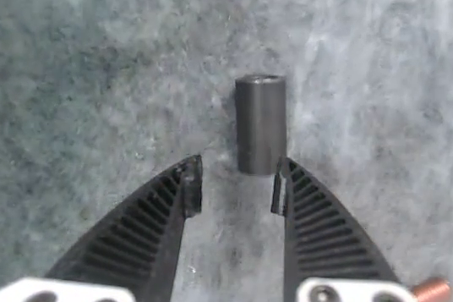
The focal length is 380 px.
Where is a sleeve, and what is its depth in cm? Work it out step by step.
Position in the image: (261, 124)
Edge pixels: (236, 125), (286, 124)
Size in the image = sqrt((286 - 236)^2 + (125 - 124)^2) = 50 px
True size ≈ 1.9 cm
Distance from the camera = focal length * true size / size in the image = 380 * 1.9 / 50 = 14.4 cm
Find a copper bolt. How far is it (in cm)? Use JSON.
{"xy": [432, 293], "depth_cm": 17.3}
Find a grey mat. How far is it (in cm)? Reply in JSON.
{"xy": [87, 31], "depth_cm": 14.1}
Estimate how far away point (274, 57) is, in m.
0.151
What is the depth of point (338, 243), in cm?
9.0
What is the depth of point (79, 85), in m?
0.144
